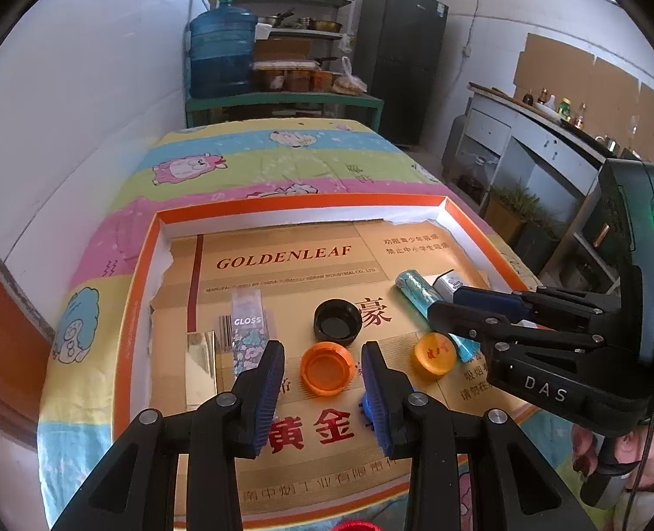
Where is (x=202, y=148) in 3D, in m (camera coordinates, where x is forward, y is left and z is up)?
(0.403, 0.217, 0.208)

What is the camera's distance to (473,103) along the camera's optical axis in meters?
1.13

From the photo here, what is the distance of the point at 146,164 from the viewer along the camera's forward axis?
362mm

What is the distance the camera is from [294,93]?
2.951ft

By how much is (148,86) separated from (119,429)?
62.2 cm

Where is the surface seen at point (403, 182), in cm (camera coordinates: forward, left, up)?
(37.0, -11.3, 12.3)

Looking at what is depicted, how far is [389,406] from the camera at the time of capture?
7.4cm

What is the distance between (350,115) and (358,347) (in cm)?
240.0

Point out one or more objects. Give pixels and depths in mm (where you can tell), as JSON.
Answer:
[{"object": "orange cap", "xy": [327, 369], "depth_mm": 145}, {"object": "shallow orange-rimmed tray", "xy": [135, 285], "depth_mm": 143}, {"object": "black cap", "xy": [338, 321], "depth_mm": 172}, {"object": "clear gloss packet", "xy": [247, 324]}, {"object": "cartoon-print bedspread", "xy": [260, 164], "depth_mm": 358}, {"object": "gold foil strip", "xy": [201, 371], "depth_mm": 123}]

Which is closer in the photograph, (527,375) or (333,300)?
(527,375)

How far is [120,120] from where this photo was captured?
283 millimetres

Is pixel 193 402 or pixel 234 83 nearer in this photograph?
pixel 193 402

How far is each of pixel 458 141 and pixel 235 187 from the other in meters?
1.71

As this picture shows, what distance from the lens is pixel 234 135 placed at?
18.29 inches

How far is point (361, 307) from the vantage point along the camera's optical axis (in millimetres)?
186

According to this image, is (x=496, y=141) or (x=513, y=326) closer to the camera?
(x=513, y=326)

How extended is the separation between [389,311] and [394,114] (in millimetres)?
2254

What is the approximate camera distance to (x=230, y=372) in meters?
0.14
